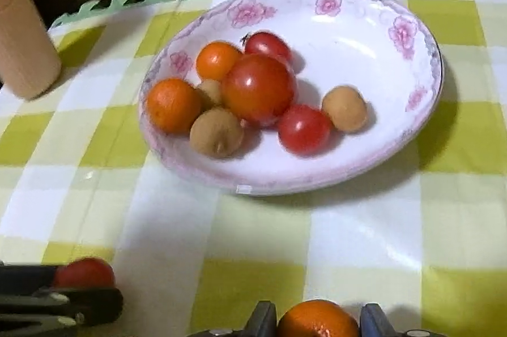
**If the two objects were actually the same size, which would look smaller in the image, the orange located at <316, 336> or the small red tomato located at <304, 129>?
[A] the orange [B] the small red tomato**
[B] the small red tomato

**Pulled directly away from the camera, would the small red tomato located at <304, 129> lead the way ahead of the orange located at <316, 336>?
[A] no [B] yes**
[B] yes

